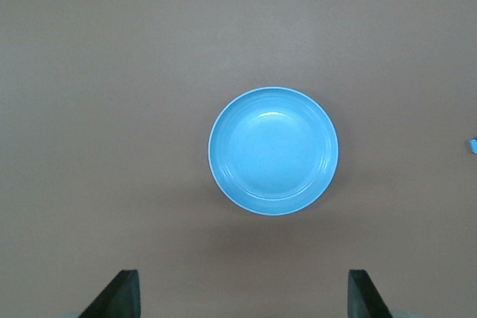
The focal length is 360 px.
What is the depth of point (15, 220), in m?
0.57
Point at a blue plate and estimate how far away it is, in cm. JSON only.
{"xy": [273, 150], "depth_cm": 55.6}
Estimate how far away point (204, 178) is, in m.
0.56
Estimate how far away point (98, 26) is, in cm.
53.7
